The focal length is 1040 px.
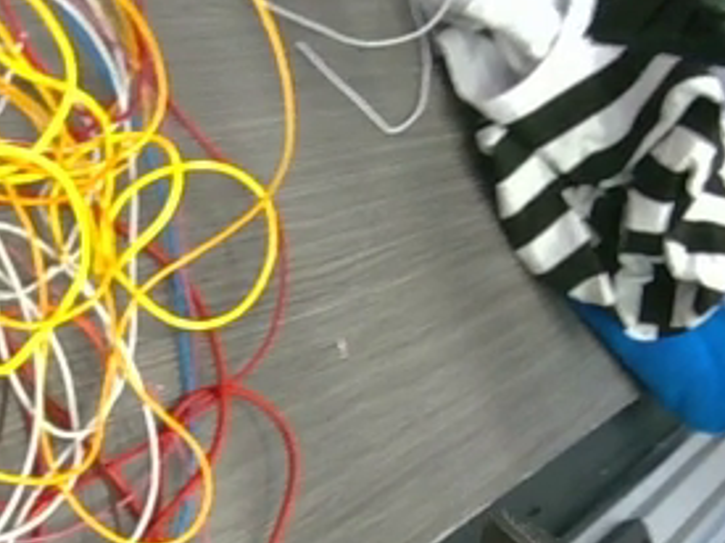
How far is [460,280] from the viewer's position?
0.548 metres

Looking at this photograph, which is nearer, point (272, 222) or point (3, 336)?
point (3, 336)

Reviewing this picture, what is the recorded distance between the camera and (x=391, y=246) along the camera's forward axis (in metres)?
0.507

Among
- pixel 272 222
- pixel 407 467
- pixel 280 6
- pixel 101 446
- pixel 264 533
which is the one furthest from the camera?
pixel 280 6

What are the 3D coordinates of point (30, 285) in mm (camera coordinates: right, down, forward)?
(-105, 4, 320)

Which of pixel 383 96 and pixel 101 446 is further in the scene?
pixel 383 96

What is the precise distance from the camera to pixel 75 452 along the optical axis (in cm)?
30.8

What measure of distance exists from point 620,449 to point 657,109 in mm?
203

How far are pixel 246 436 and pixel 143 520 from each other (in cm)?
7.5

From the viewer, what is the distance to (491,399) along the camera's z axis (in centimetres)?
53.5

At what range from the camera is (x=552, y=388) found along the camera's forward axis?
589 millimetres

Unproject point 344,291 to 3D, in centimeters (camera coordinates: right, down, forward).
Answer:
(-0.9, 0.9, 46.7)

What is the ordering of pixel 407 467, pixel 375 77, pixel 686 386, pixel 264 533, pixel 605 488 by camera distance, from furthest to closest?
pixel 686 386 > pixel 605 488 > pixel 375 77 > pixel 407 467 > pixel 264 533

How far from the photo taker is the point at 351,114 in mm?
518

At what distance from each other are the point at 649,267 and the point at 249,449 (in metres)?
0.306

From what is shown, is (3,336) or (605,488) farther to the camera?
(605,488)

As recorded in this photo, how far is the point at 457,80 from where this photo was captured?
59.4 centimetres

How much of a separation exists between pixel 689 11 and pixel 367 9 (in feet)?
0.581

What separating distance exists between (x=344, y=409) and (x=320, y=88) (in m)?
0.158

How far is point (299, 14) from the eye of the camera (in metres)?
0.511

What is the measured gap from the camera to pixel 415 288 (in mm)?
512

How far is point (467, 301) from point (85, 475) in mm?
275

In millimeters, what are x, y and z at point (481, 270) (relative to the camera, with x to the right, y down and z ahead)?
(61, 0, 570)
